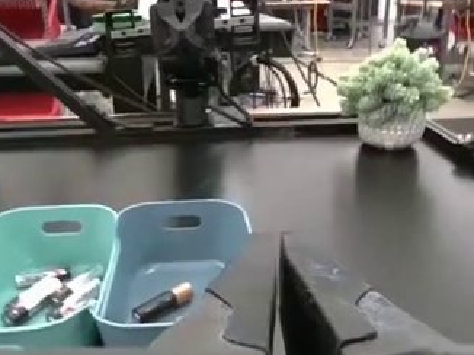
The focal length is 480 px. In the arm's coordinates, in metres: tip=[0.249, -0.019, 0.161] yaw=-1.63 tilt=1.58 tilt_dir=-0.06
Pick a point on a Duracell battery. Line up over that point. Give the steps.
Duracell battery: at (172, 298)
Going straight down, the gripper lands: below the image
Gap right in the image: about -0.055 m
Gap up in the image: about 0.213 m
Image right, in the arm's axes = (cos(yaw), sin(yaw)) = (cos(-1.63), sin(-1.63)) = (-0.059, -0.998)
Image up, in the arm's axes = (-sin(yaw), cos(yaw)) = (0.998, -0.059)
Move = gap right * image right + gap up * image up = -0.055 * (-0.059, -0.998) + 0.213 * (0.998, -0.059) = (0.216, 0.042) m
New position = tip + move = (0.249, -0.019) + (0.216, 0.042) = (0.465, 0.023) m
Distance to move = sqrt(0.216^2 + 0.042^2) = 0.220 m
Lined up before moving (within 0.02 m)? 0.220 >= 0.02, so no
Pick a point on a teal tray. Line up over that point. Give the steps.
Teal tray: at (34, 237)
Going straight down, the gripper lands: below the image
Gap right in the image: about -0.197 m
Gap up in the image: about 0.307 m
Image right, in the arm's axes = (cos(yaw), sin(yaw)) = (cos(-1.63), sin(-1.63)) = (-0.059, -0.998)
Image up, in the arm's axes = (-sin(yaw), cos(yaw)) = (0.998, -0.059)
Move = gap right * image right + gap up * image up = -0.197 * (-0.059, -0.998) + 0.307 * (0.998, -0.059) = (0.318, 0.178) m
New position = tip + move = (0.249, -0.019) + (0.318, 0.178) = (0.567, 0.159) m
Distance to move = sqrt(0.318^2 + 0.178^2) = 0.364 m
Lined up before moving (within 0.02 m)? 0.364 >= 0.02, so no
